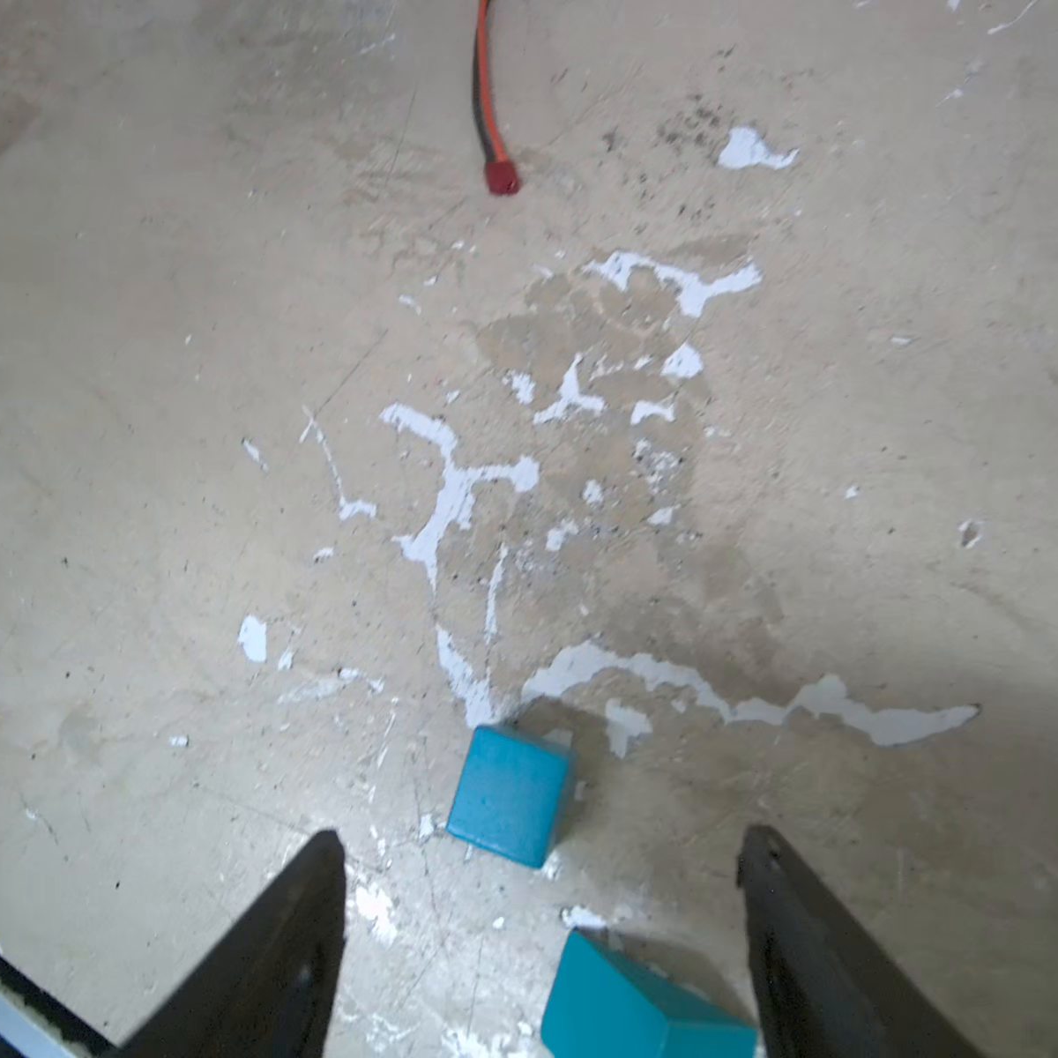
Rejecting the object shown lower in the frame, which of the teal block located at [638, 1008] or the blue cube located at [510, 794] would be chosen? Return JSON. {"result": "the blue cube"}
Suppose the image is a map with north at the bottom. Is the teal block located at [638, 1008] north of the blue cube located at [510, 794]? Return JSON. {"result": "yes"}
